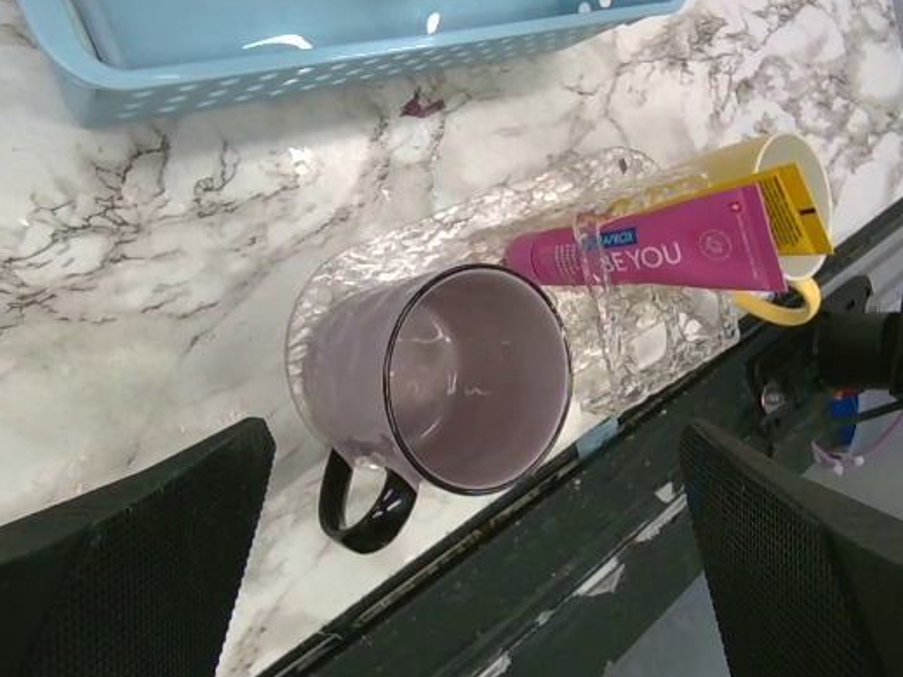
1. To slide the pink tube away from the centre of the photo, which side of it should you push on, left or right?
Left
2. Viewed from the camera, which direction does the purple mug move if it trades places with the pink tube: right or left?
Right
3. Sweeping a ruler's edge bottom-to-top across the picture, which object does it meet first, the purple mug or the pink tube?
The purple mug
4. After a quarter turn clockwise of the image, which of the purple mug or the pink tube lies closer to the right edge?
The pink tube
